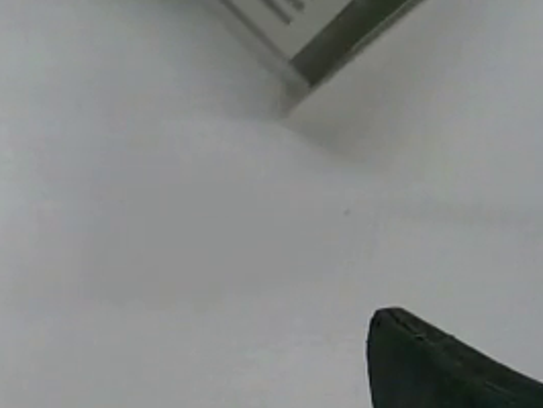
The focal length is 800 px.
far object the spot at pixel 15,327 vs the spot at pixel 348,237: the spot at pixel 348,237
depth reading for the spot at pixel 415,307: 386 millimetres
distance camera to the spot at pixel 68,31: 353 millimetres
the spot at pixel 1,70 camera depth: 337 millimetres
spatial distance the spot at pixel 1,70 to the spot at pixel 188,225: 107 millimetres
